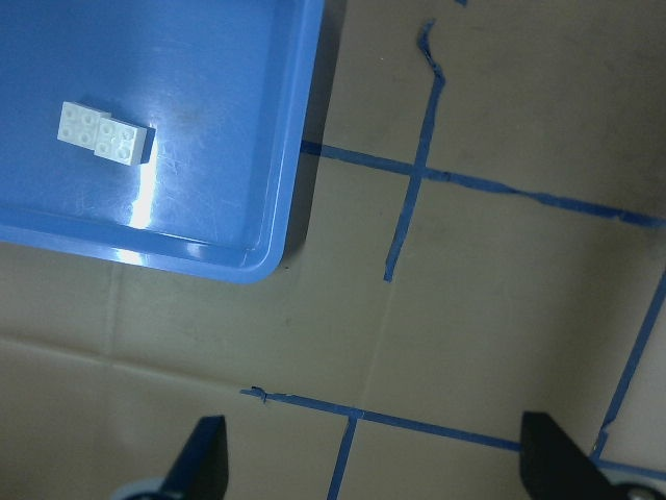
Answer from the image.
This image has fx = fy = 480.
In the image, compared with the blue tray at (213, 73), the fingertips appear lower.
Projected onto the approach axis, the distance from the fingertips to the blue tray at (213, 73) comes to 263 mm.
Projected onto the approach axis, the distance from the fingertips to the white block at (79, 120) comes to 253 mm.
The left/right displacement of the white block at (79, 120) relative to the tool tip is 223 mm left.
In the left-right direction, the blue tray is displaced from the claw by 114 mm left.
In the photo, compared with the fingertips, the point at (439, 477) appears lower.
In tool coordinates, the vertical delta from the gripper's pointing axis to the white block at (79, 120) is 137 mm up.
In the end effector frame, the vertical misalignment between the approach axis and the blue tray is 177 mm up.
